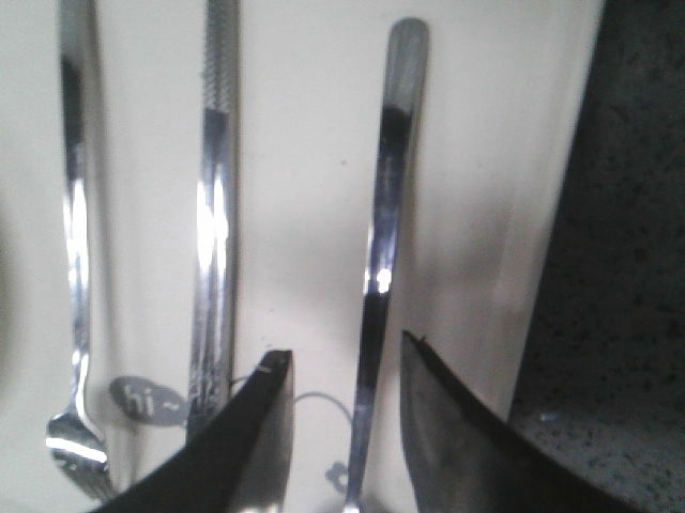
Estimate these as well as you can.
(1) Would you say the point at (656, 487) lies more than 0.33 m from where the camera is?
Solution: No
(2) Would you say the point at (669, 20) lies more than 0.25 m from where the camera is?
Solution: No
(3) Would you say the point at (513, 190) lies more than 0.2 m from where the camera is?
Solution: No
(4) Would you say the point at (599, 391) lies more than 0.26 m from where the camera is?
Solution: No
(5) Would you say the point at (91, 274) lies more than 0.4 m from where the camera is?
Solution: No
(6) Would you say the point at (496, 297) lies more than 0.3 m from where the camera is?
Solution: No
